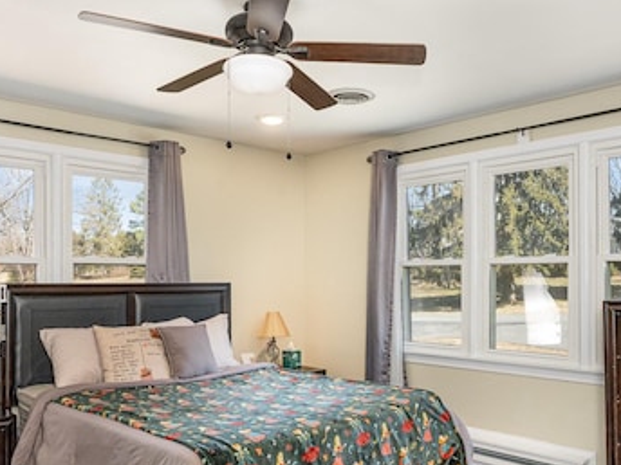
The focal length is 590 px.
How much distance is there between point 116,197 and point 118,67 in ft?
4.42

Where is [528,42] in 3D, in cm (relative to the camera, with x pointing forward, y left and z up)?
(303, -110, 96)

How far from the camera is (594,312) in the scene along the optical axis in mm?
3659

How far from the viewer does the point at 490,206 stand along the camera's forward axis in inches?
169

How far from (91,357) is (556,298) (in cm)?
304

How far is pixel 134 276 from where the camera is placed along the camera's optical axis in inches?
180

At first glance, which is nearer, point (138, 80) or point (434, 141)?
point (138, 80)

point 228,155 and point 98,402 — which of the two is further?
point 228,155

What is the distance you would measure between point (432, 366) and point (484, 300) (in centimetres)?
70

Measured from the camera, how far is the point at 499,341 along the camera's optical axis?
419 centimetres

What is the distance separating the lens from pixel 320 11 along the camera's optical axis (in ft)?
8.82

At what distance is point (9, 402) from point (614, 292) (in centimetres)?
381

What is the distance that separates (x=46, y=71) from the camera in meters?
3.50

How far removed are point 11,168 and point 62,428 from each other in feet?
6.47

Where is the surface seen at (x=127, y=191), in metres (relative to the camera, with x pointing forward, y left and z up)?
(4.60, 1.39, 0.30)

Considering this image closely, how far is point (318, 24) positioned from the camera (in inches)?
111

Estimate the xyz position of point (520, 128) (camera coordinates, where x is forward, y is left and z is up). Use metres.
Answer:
(4.08, -1.45, 0.71)

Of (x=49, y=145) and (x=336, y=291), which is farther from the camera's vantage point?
(x=336, y=291)

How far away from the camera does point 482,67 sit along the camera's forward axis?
339 cm

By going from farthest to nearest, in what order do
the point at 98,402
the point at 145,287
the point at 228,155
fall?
1. the point at 228,155
2. the point at 145,287
3. the point at 98,402

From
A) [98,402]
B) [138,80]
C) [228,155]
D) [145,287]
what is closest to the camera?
[98,402]

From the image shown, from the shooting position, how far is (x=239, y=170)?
5211mm

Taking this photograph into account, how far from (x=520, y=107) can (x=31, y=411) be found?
3.61 metres
